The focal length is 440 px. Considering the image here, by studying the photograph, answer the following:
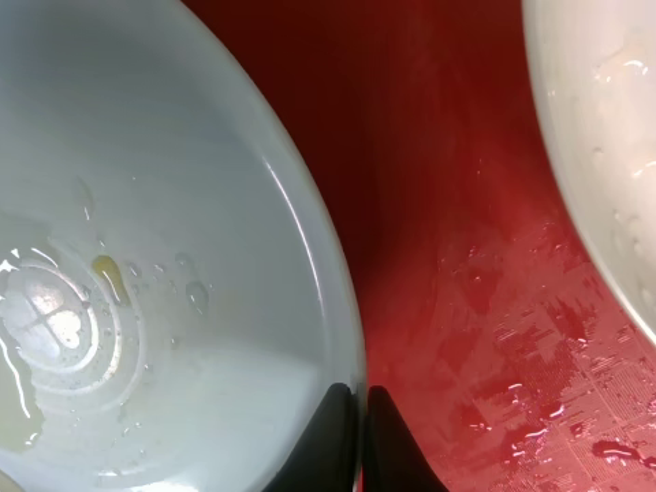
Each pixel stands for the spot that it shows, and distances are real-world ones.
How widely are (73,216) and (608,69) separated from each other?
0.124m

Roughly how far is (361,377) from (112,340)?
0.227 ft

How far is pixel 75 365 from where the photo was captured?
129mm

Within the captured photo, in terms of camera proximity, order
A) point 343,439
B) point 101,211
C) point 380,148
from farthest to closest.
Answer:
point 101,211
point 380,148
point 343,439

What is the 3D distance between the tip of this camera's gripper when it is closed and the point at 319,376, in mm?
17

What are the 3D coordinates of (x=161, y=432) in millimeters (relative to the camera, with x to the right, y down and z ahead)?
(-47, 53, 129)

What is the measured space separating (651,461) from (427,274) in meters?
0.068

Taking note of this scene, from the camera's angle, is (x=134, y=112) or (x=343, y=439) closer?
(x=343, y=439)

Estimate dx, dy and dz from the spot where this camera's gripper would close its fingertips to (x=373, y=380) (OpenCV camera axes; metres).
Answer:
(0.005, -0.001, 0.015)

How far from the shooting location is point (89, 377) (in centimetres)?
12.9

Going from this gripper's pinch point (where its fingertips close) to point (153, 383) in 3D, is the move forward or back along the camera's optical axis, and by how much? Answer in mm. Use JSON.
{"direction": "forward", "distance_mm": 30}

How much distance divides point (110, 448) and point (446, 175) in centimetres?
12.5

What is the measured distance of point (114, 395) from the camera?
12.9 cm

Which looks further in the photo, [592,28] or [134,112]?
[134,112]

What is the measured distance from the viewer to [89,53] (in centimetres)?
10.2

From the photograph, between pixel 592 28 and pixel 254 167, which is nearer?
pixel 592 28

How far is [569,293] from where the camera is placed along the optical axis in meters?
0.092

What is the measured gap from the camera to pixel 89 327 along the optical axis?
0.125 metres

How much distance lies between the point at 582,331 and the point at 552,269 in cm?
1.6

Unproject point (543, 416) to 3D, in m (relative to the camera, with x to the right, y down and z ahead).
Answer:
(0.051, 0.040, 0.101)

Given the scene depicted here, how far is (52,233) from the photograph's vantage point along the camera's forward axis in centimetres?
12.0

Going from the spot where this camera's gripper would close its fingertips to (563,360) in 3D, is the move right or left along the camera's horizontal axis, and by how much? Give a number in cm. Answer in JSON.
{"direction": "right", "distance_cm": 4.7}

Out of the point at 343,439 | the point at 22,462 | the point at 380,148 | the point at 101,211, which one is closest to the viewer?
the point at 343,439

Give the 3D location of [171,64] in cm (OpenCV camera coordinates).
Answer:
(-3.3, -3.9, 9.7)

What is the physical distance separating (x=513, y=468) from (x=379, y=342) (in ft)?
0.152

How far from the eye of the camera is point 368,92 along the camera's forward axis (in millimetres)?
92

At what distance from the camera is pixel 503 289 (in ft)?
0.313
